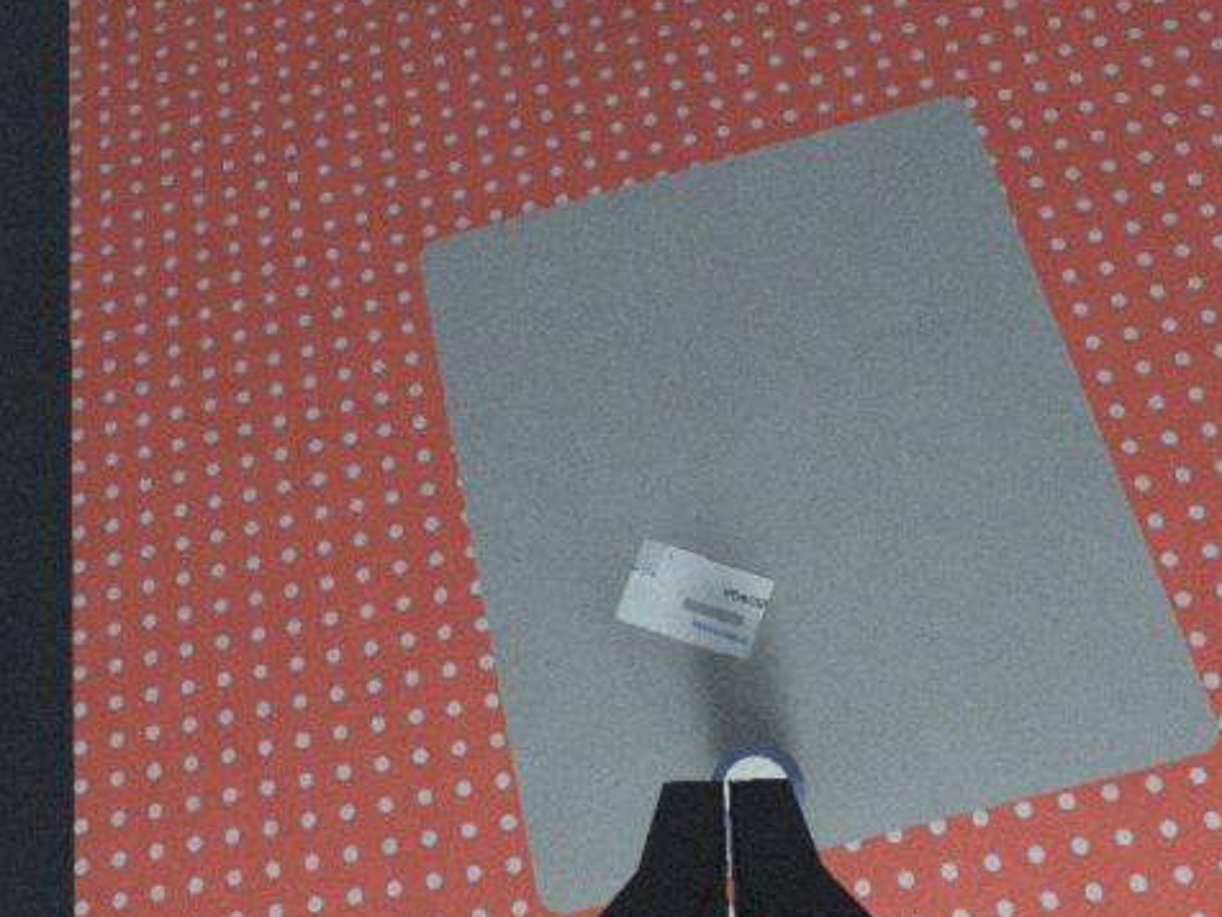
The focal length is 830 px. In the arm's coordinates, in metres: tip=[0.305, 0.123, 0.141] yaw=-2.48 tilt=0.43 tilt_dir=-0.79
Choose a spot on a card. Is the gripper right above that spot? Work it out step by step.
Card: pixel (694, 599)
Spot straight below the gripper: (756, 793)
Error right in the picture ≈ -0.035 m
Error up in the picture ≈ 0.115 m
Picture right, in the arm's axes = (cos(yaw), sin(yaw)) = (cos(-2.48), sin(-2.48)) = (-0.789, -0.614)
Picture up, in the arm's axes = (-sin(yaw), cos(yaw)) = (0.614, -0.789)
Move = error right × picture right + error up × picture up = -0.035 × (-0.789, -0.614) + 0.115 × (0.614, -0.789) = (0.098, -0.069) m
Target = tip + move = (0.305, 0.123) + (0.098, -0.069) = (0.403, 0.054) m
Distance to move = √(0.098² + (-0.069)²) = 0.120 m
Lined up (within 0.02 m)? 0.120 ≥ 0.02, so no
